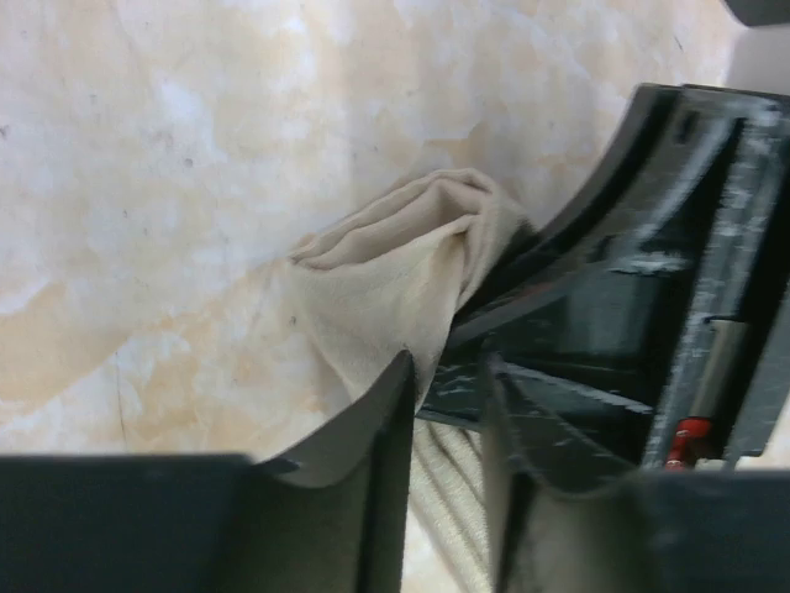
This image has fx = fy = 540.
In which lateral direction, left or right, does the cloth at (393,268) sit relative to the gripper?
left
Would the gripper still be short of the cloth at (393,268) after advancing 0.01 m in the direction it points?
yes
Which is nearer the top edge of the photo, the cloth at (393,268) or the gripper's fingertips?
the cloth at (393,268)
